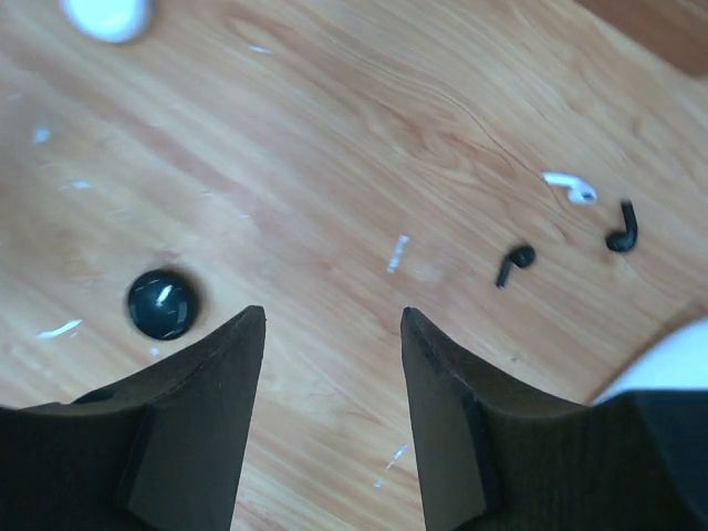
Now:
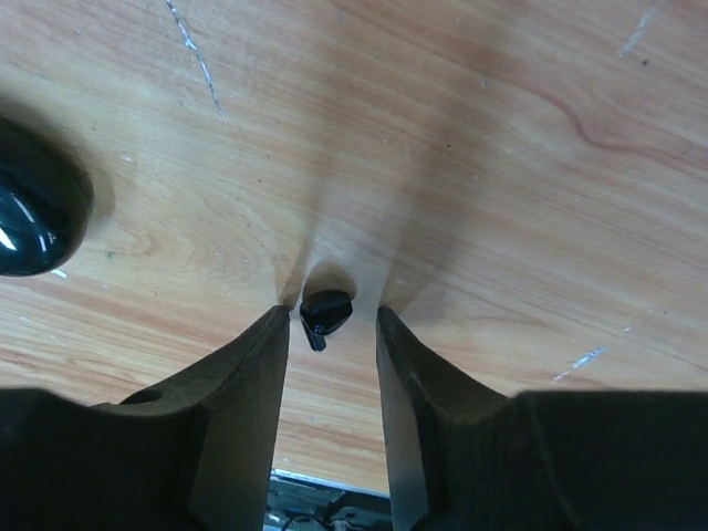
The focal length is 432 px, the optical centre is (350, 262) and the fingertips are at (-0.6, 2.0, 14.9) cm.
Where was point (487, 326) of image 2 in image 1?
[351, 419]
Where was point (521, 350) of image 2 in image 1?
[368, 440]
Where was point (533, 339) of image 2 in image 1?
[373, 431]
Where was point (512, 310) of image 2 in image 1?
[363, 409]
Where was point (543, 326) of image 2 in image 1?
[378, 423]
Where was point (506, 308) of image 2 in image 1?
[360, 407]
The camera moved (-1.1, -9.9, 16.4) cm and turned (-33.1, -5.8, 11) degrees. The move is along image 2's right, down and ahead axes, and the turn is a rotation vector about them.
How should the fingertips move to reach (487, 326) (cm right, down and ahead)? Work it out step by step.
Match in image 1: (351, 419)
Lens distortion: small
Without the rotation = (351, 419) rotated by (33.1, 5.8, -11) degrees = (400, 155)
Shift in y = 155 - 326 = -171 px
Pixels from centre = 155 - 262 = -107 px
Depth = (focal length * move down - pixels from centre * move ahead) / shift = (432 * (-9.9) - (-107) * 16.4) / (-171) = (-4276.8 - (-1754.8)) / (-171) = -2522 / (-171) = 14.7 cm
Right of the camera = (x - centre x) * depth / focal length = (487 - 350) * 14.7 / 432 = 4.7 cm
Down from the camera = (y - centre y) * depth / focal length = (326 - 262) * 14.7 / 432 = 2.2 cm
Offset = (right, down, depth) - fingertips = (4.7, 2.2, 14.7) - (-0.6, 2.0, 14.9) = (5.3, 0.2, -0.2) cm
Would closing now pinch that exact spot? no
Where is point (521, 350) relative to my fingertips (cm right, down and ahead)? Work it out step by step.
Match in image 1: (368, 440)
Lens distortion: small
Without the rotation = (368, 440) rotated by (33.1, 5.8, -11) degrees = (419, 171)
Shift in y = 171 - 350 = -179 px
Pixels from centre = 171 - 262 = -91 px
Depth = (focal length * move down - pixels from centre * move ahead) / shift = (432 * (-9.9) - (-91) * 16.4) / (-179) = (-4276.8 - (-1492.4)) / (-179) = -2784.4 / (-179) = 15.6 cm
Right of the camera = (x - centre x) * depth / focal length = (521 - 350) * 15.6 / 432 = 6.2 cm
Down from the camera = (y - centre y) * depth / focal length = (350 - 262) * 15.6 / 432 = 3.2 cm
Offset = (right, down, depth) - fingertips = (6.2, 3.2, 15.6) - (-0.6, 2.0, 14.9) = (6.8, 1.2, 0.7) cm
Would closing now pinch that exact spot? no
